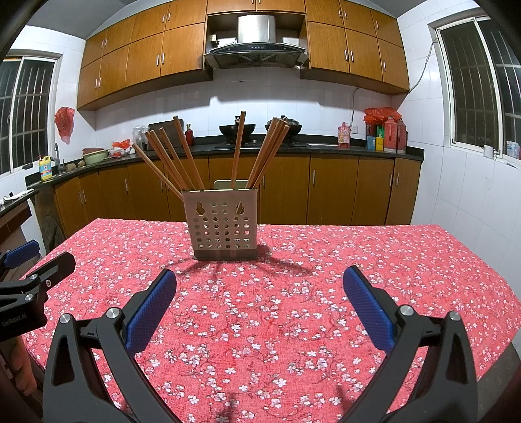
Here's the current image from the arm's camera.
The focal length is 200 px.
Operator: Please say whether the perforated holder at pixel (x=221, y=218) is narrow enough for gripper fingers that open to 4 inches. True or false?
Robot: False.
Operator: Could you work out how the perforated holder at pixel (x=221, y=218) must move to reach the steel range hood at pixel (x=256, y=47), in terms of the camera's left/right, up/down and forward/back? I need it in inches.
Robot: Right 1.4 inches, up 52.7 inches, forward 34.6 inches.
